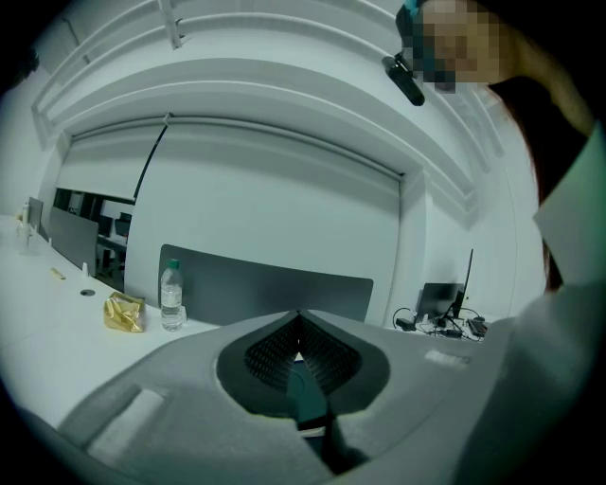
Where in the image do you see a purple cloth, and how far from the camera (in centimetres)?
This photo doesn't show any purple cloth.
Which is farther from the spot the photo was taken from, the surface at (170, 227) or the surface at (336, 293)?
the surface at (170, 227)
I'm trying to figure out if the surface at (266, 211) or the surface at (222, 297) is closer to the camera. Which?
the surface at (222, 297)
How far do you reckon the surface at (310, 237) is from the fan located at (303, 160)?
I don't see a fan.
